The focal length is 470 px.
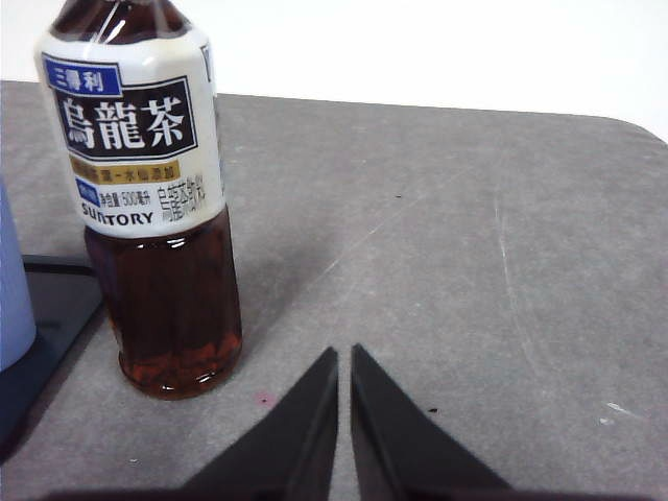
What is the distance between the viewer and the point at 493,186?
480 mm

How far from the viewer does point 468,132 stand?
2.002 feet

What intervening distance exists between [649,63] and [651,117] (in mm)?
83

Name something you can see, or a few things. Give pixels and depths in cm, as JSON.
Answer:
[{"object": "capped tea bottle", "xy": [152, 198], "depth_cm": 18.3}]

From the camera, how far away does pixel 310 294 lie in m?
0.321

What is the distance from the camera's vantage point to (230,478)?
0.223ft

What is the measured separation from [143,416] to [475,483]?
0.211 m

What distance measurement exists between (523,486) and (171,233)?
0.638ft

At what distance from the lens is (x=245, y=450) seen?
0.075m

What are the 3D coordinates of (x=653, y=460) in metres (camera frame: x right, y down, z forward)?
(0.155, 0.106, 0.234)

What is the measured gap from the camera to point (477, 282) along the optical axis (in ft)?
1.131

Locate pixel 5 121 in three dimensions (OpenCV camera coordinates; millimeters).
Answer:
(-382, -145, 535)

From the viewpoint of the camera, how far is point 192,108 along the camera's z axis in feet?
0.580

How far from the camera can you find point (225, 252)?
0.226 metres

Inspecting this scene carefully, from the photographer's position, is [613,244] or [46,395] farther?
[613,244]

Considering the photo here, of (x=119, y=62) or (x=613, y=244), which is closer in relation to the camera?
(x=119, y=62)

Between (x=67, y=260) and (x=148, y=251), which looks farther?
(x=67, y=260)
